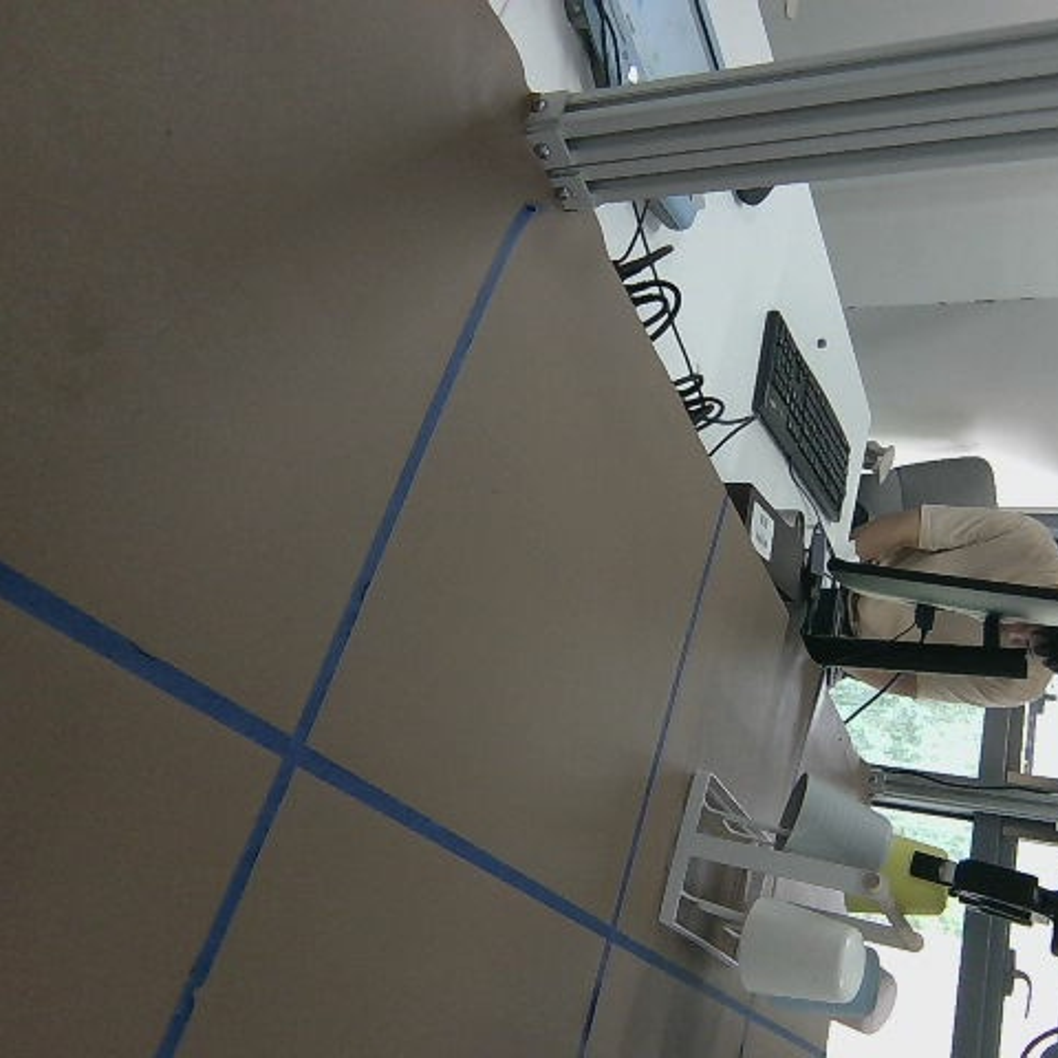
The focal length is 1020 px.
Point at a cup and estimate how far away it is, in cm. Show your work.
Position in the image: (796, 953)
Endpoints: (741, 941), (865, 965)
Span in pixels = √((865 - 741)² + (965 - 941)²) = 126 px
Actual span ≈ 9.7 cm
Distance = focal length × actual span / span in pixels = 1020 × 9.7 / 126 = 78.5 cm
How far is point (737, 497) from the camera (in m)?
1.123
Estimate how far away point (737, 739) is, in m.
1.003
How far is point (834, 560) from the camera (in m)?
1.179
